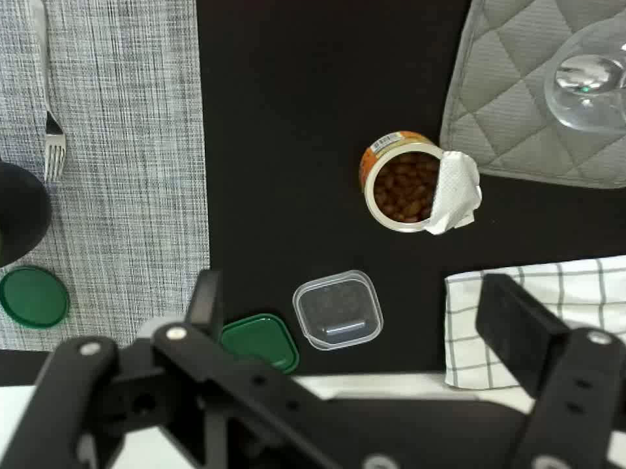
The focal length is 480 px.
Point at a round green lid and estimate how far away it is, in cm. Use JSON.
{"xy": [34, 297], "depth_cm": 59.3}
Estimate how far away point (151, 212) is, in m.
0.54
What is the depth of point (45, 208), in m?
0.52
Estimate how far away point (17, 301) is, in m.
0.60
